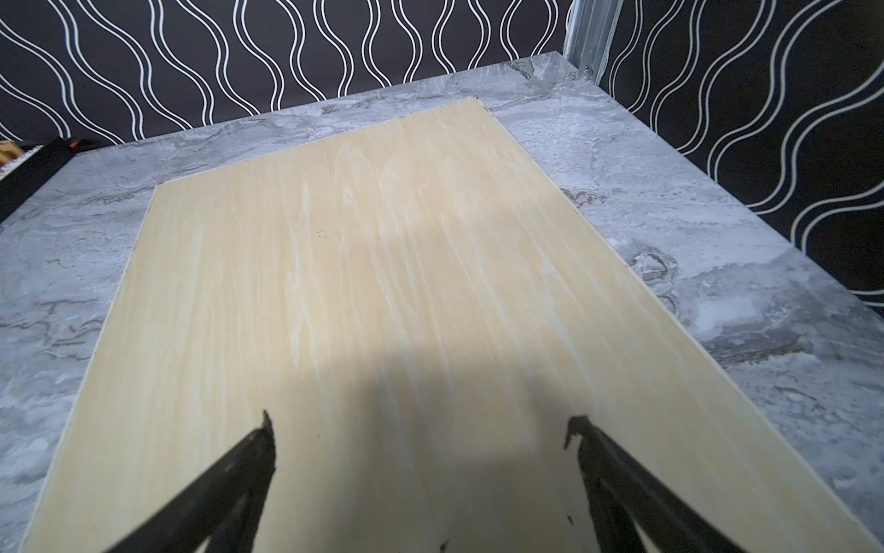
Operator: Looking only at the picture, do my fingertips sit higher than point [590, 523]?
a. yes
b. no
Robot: a
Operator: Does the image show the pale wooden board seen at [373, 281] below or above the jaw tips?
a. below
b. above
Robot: b
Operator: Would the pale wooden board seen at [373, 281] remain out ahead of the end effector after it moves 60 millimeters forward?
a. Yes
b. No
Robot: a
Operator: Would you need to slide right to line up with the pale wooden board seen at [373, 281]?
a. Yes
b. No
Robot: b
